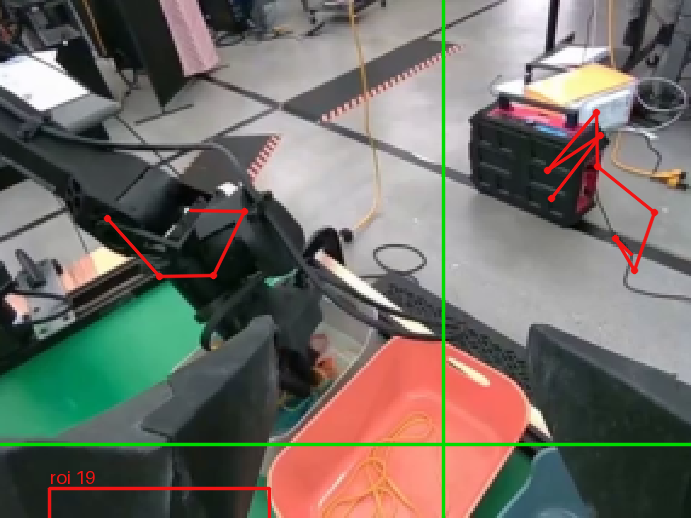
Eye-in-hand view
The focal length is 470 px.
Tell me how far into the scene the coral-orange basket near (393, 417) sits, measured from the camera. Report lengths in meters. around 0.47m
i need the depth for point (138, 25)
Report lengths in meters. around 3.52m
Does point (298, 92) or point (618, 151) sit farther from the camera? point (298, 92)
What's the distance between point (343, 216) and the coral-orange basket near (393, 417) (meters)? around 1.79m
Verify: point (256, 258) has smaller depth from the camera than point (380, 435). yes
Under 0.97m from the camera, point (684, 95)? no
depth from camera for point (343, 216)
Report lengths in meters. around 2.23m
